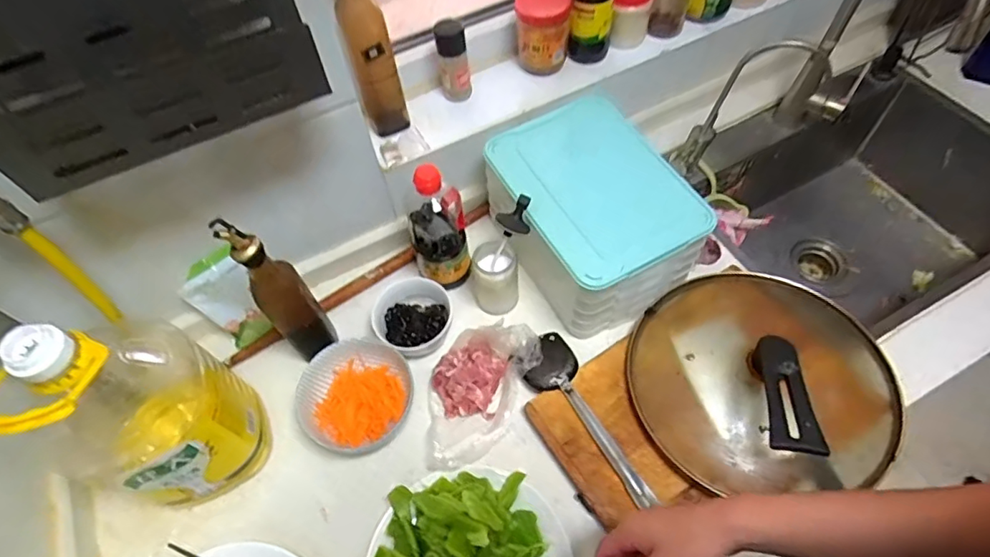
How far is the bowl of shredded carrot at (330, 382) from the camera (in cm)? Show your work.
Opposite edges: (294, 397), (412, 397)
Real span ≈ 15.9 cm
Span in pixels = 412 - 294 = 118 px
Focal length ≈ 550 px
Distance = focal length * real span / span in pixels = 550 * 15.9 / 118 = 74.1 cm
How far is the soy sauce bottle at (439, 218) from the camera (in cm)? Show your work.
Opposite edges: (430, 162), (446, 288)
Real span ≈ 17.9 cm
Span in pixels = sqrt((446 - 430)^2 + (288 - 162)^2) = 127 px
Distance = focal length * real span / span in pixels = 550 * 17.9 / 127 = 77.5 cm
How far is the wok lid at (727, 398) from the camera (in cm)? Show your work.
Opposite edges: (625, 384), (897, 384)
Real span ≈ 34.5 cm
Span in pixels = 897 - 625 = 272 px
Distance = focal length * real span / span in pixels = 550 * 34.5 / 272 = 69.8 cm
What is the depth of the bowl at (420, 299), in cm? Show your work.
Opposite edges: (370, 318), (451, 318)
Real span ≈ 11.9 cm
Span in pixels = 451 - 370 = 81 px
Distance = focal length * real span / span in pixels = 550 * 11.9 / 81 = 80.8 cm
